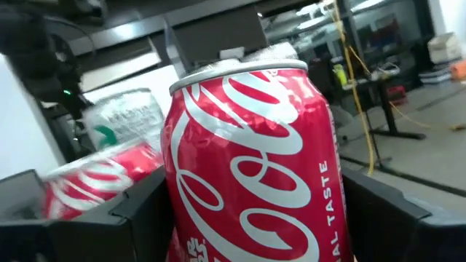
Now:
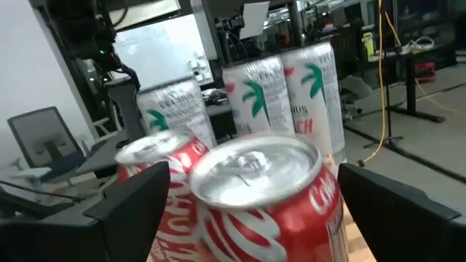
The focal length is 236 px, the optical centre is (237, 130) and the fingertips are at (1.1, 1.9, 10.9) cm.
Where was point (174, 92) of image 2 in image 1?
[124, 104]
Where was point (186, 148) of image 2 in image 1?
[132, 151]
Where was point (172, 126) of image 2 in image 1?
[124, 141]
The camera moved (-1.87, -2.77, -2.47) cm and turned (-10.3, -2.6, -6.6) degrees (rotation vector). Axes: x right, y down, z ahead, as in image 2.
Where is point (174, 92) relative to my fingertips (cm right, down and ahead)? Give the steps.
Same point in image 1: (124, 104)
Lens distortion: small
Corrected for the turn = (124, 104) rotated by (10.3, 2.6, 6.6) degrees = (139, 48)
Parallax in y = 48 - 92 = -44 px
Pixels from centre = 48 - 130 = -82 px
Depth = (focal length · move down - pixels from centre · move ahead) / parallax = (236 · (-2.77) - (-82) · (-2.47)) / (-44) = (-653.72 - 202.54) / (-44) = -856.26 / (-44) = 19.5 cm
Right of the camera = (x - centre x) · depth / focal length = (174 - 237) · 19.5 / 236 = -5.2 cm
Down from the camera = (y - centre y) · depth / focal length = (92 - 130) · 19.5 / 236 = -3.1 cm
Offset = (right, down, depth) - fingertips = (-5.2, -3.1, 19.5) - (1.1, 1.9, 10.9) = (-6.3, -5.0, 8.6) cm
Between the fingers? no
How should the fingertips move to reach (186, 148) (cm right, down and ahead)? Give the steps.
Same point in image 1: (132, 151)
Lens distortion: small
Corrected for the turn = (132, 151) rotated by (10.3, 2.6, 6.6) degrees = (145, 97)
Parallax in y = 97 - 148 = -51 px
Pixels from centre = 97 - 130 = -33 px
Depth = (focal length · move down - pixels from centre · move ahead) / parallax = (236 · (-2.77) - (-33) · (-2.47)) / (-51) = (-653.72 - 81.51) / (-51) = -735.23 / (-51) = 14.4 cm
Right of the camera = (x - centre x) · depth / focal length = (186 - 237) · 14.4 / 236 = -3.1 cm
Down from the camera = (y - centre y) · depth / focal length = (148 - 130) · 14.4 / 236 = 1.1 cm
Offset = (right, down, depth) - fingertips = (-3.1, 1.1, 14.4) - (1.1, 1.9, 10.9) = (-4.2, -0.8, 3.5) cm
Between the fingers? no
